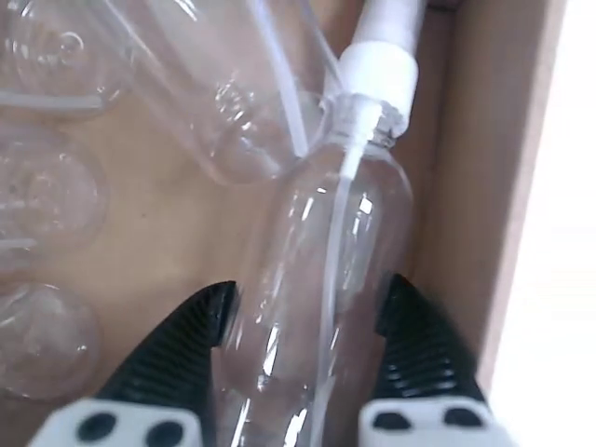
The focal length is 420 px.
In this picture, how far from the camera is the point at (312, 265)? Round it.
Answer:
around 5 inches
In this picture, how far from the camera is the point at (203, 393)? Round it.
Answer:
around 3 inches
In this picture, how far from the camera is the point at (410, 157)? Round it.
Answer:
around 5 inches
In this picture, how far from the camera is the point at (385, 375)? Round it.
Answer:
around 3 inches
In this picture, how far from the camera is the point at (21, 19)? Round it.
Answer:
around 5 inches
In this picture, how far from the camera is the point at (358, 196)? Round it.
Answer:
around 5 inches
